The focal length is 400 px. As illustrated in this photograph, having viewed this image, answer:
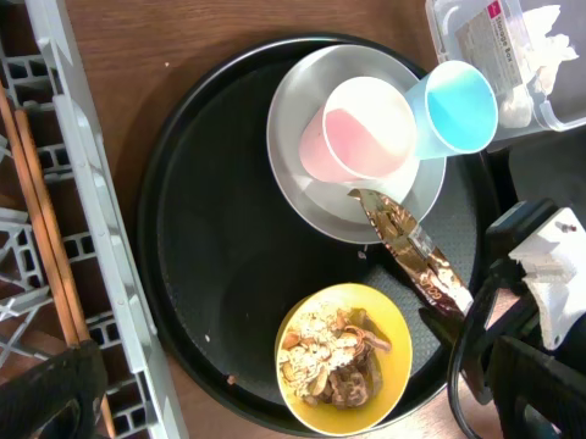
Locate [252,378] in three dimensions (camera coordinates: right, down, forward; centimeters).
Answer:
(-3.5, 13.6, 33.8)

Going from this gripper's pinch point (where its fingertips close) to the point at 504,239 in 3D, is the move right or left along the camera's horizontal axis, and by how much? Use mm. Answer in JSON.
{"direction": "right", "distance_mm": 128}

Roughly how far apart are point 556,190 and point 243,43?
40.4 centimetres

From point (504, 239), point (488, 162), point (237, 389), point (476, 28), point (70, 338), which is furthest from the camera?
point (488, 162)

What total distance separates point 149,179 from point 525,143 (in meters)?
0.421

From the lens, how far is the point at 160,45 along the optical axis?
0.337 meters

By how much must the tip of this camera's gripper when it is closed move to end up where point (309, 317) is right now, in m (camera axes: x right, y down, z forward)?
(0.014, 0.053, 0.255)

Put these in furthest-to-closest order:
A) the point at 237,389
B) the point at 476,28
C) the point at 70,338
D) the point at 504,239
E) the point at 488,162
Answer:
1. the point at 488,162
2. the point at 476,28
3. the point at 237,389
4. the point at 70,338
5. the point at 504,239

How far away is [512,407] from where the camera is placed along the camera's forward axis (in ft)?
0.281

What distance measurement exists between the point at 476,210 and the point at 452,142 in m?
0.124

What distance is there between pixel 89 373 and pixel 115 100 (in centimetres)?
28.3

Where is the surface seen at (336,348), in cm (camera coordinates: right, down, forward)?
(3.8, 11.4, 35.0)

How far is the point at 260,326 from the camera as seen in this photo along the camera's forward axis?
345mm

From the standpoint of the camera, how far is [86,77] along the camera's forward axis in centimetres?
30.3

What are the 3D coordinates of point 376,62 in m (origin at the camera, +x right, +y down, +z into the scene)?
(0.082, -0.153, 0.385)

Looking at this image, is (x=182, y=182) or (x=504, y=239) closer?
(x=504, y=239)

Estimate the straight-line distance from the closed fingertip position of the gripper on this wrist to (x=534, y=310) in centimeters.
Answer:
22.3

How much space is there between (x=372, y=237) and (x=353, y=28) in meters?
0.213

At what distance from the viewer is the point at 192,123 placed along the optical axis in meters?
0.336

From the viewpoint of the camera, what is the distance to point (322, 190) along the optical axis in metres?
0.371

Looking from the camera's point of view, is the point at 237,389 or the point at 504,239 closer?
the point at 504,239

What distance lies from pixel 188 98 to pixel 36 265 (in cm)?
16.7

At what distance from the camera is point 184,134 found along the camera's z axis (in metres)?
0.333

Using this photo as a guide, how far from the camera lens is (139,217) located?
0.306m

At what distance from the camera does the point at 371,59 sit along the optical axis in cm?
38.2

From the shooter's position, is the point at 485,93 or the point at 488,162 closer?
the point at 485,93

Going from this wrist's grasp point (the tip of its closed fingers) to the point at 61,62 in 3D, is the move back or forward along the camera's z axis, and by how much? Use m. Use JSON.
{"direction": "forward", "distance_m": 0.126}
